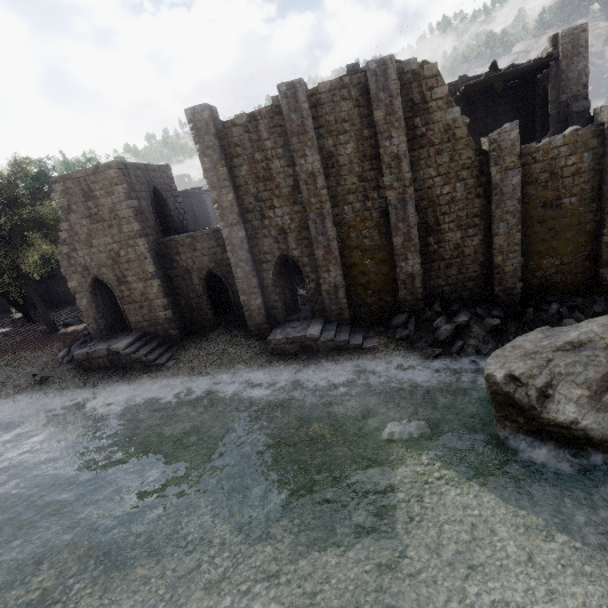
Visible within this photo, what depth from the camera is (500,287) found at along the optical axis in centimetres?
1904

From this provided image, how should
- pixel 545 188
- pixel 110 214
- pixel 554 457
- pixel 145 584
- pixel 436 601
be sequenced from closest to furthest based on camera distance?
pixel 436 601 → pixel 145 584 → pixel 554 457 → pixel 545 188 → pixel 110 214

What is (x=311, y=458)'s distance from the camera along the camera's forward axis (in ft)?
43.8

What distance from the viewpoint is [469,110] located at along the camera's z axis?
82.9ft

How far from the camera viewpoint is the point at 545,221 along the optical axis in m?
18.0

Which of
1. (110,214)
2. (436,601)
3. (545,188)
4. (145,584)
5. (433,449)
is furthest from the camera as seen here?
(110,214)

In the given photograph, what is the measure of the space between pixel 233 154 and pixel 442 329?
14205mm

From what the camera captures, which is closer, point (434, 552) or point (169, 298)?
point (434, 552)

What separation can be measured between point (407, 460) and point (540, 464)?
4151 millimetres

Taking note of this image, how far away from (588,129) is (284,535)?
2092 cm

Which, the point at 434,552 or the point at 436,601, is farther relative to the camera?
the point at 434,552

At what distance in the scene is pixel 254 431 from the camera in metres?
15.5

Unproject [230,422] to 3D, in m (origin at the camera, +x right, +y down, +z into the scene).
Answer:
(-3.30, 5.38, 16.45)

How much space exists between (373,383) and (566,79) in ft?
63.5

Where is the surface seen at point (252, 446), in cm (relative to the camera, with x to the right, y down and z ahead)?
(-205, 572, 1443)

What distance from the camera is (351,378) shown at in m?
17.6

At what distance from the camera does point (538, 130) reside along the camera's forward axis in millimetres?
23729

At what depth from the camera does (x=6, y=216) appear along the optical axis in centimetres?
2383

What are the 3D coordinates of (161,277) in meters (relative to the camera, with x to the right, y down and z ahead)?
(-8.69, -1.58, 23.21)

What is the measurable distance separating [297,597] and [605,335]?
41.8 feet

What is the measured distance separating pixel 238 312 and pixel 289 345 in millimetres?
5190

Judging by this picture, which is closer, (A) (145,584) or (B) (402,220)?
(A) (145,584)

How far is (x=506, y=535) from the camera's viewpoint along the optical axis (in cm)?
908
